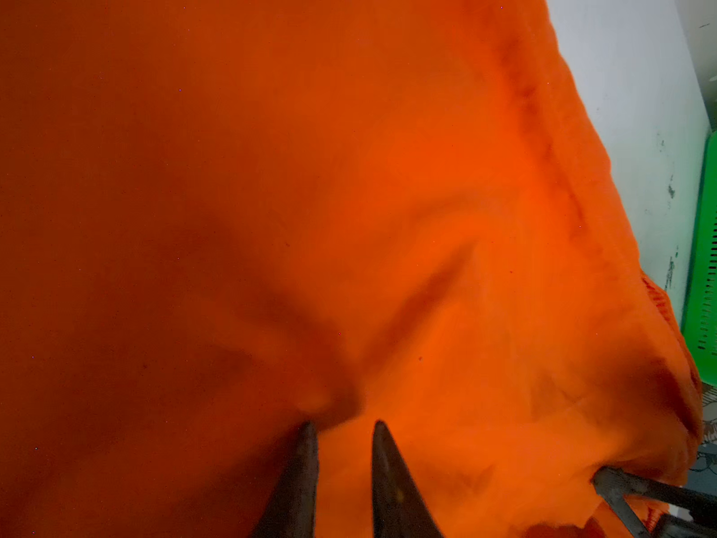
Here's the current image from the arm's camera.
Check the photo: how much farther is the spot at x=555, y=190 than the spot at x=438, y=63 in m? Reply in plain English.

Along the optical axis, the spot at x=555, y=190 is offset behind the spot at x=438, y=63 by 0.041 meters.

So how far away from us is the spot at x=128, y=390 in this picture in m? Reply in plain English.

Along the camera's viewing axis, the spot at x=128, y=390 is 0.069 meters out.

When you look at this picture and think about how far things are from the camera, which would you say is nearer, the spot at x=203, y=161 or the spot at x=524, y=337? Reply in plain English.

Of the spot at x=203, y=161 and the spot at x=524, y=337, the shallower in depth is the spot at x=203, y=161.

Camera distance of the spot at x=189, y=74 in m? Reply in plain English.

The estimated depth of the spot at x=189, y=74 from the camera is 0.068 meters.

How far does the spot at x=220, y=265 lie from the point of view of this shot in m? Reply in plain English.

The depth of the spot at x=220, y=265 is 0.077 meters.

Can you estimate how far the spot at x=189, y=74 is from the spot at x=220, y=265 in m? Reply in plain English.

In the real scene, the spot at x=220, y=265 and the spot at x=189, y=74 are separated by 0.043 meters, point to point.

I need the actual distance from the spot at x=128, y=390 to the spot at x=203, y=161, not the on-screen one. (in m) Reply in plain English.

Between the spot at x=128, y=390 and the spot at x=203, y=161, the distance is 0.055 meters.

